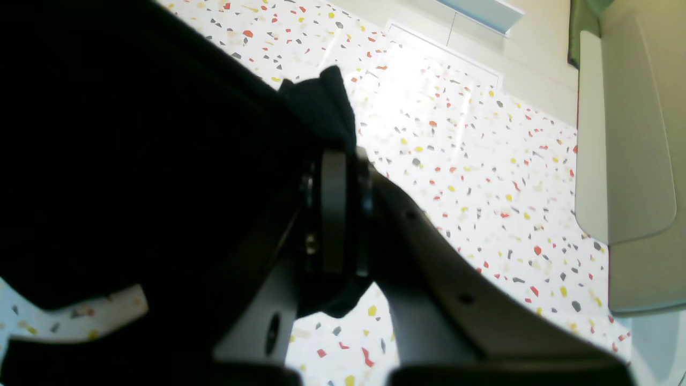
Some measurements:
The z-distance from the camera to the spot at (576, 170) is 49.2 centimeters.
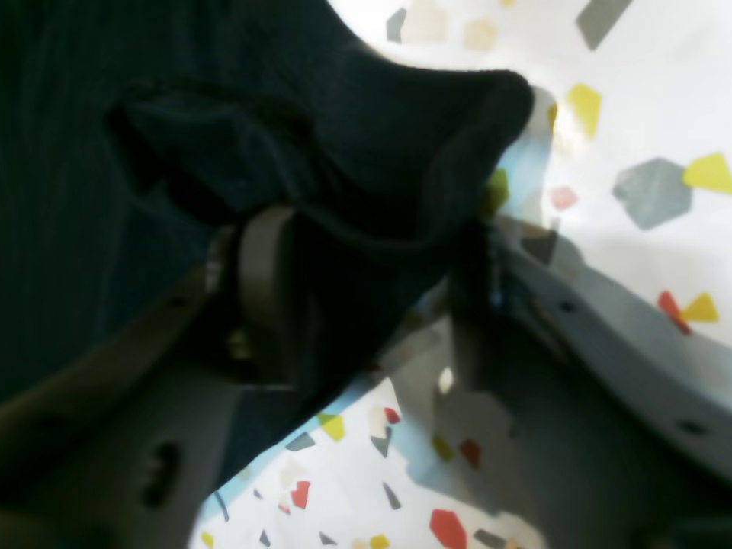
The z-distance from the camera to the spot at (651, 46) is 7.3 centimeters.
